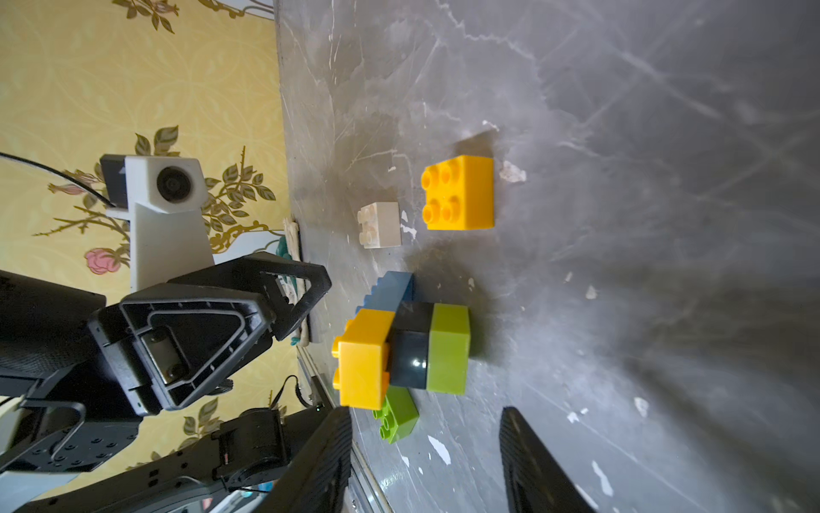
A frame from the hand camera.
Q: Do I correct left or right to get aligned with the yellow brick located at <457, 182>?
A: right
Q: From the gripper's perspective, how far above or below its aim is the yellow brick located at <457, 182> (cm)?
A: up by 5.7 centimeters
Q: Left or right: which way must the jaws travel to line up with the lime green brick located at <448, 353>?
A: right
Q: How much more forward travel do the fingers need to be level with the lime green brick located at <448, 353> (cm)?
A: 4.3 centimeters
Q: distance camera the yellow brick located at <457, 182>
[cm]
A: 13.5 centimeters
